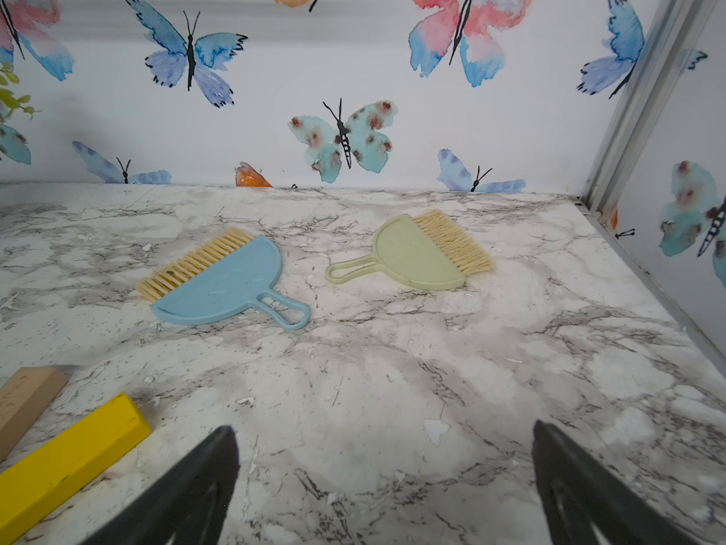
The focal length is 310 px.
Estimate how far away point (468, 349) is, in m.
0.24
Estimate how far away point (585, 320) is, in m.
0.26
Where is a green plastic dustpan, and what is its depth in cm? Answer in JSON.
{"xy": [406, 256], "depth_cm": 31.4}
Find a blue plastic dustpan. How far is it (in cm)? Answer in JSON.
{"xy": [228, 290], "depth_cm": 27.7}
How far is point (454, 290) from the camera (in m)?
0.29
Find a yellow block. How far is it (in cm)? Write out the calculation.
Position in the image: (28, 504)
Edges: (25, 457), (59, 505)
Apparent size = √((59 − 25)² + (505 − 457)²) = 59 px
True size ≈ 3.1 cm
Depth = focal length × true size ÷ apparent size = 310 × 3.1 ÷ 59 = 16.3 cm
